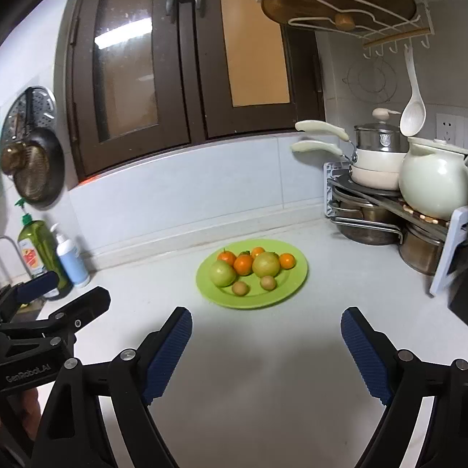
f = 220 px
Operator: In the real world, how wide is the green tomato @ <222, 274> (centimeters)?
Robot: It measures about 4.8 cm.
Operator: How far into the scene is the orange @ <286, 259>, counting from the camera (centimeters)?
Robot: That's 42.5 cm.
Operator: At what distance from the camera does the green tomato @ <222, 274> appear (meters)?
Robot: Somewhere near 0.391 m.
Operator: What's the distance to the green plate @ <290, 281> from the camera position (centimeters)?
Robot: Close to 39.3 cm.
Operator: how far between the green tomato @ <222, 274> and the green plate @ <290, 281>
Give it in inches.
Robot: Approximately 4.8 in.
